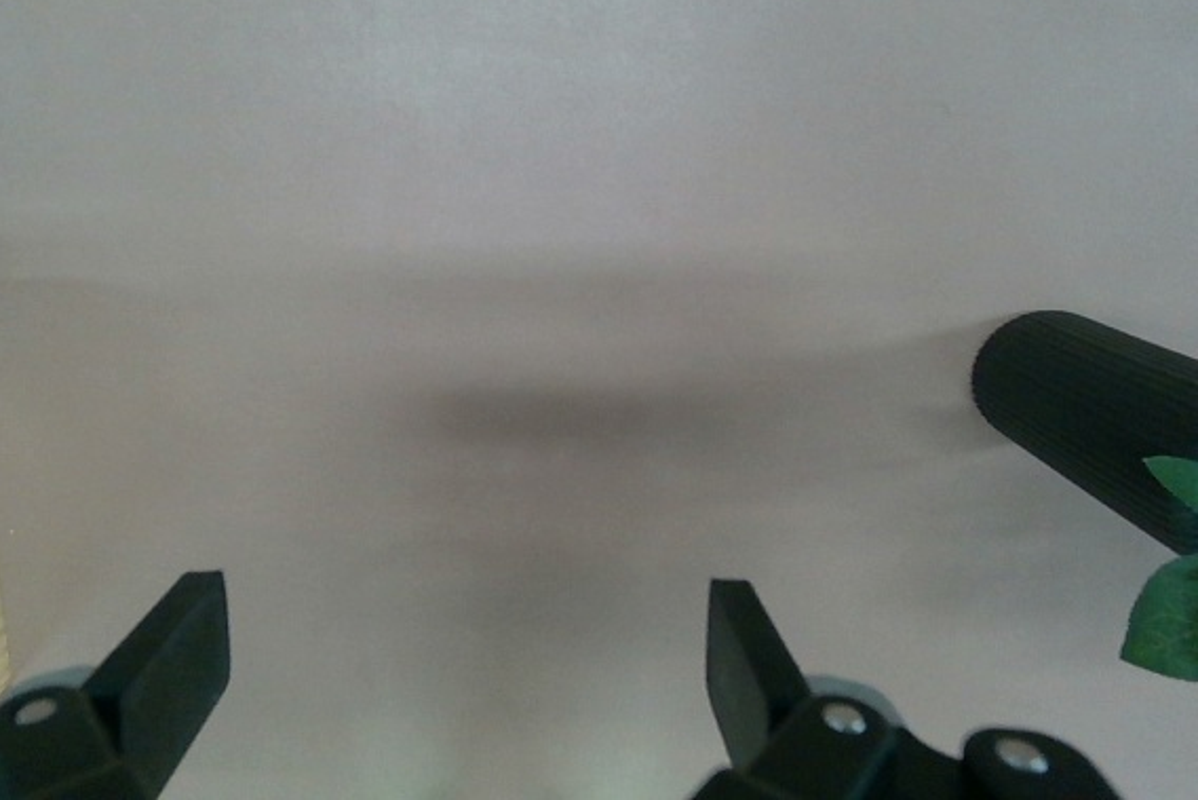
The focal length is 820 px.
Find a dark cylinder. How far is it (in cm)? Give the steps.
Position in the image: (1083, 393)
Opposite edges: (1070, 478), (1157, 347)
Apparent size = sqrt((1157 - 1070)**2 + (478 - 347)**2) = 157 px
Physical size ~ 8.6 cm
Depth = focal length * physical size / apparent size = 820 * 8.6 / 157 = 44.9 cm
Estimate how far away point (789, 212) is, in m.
0.536
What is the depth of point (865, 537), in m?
0.583
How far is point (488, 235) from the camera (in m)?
0.543
